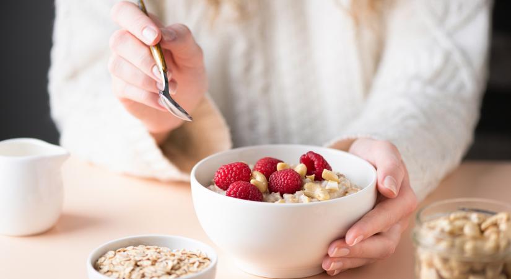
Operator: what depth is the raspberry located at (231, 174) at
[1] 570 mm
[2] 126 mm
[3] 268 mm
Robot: [1] 570 mm
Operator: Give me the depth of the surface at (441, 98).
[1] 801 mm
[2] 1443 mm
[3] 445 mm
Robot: [1] 801 mm
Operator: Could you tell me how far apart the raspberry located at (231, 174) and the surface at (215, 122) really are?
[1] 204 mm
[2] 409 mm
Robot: [1] 204 mm
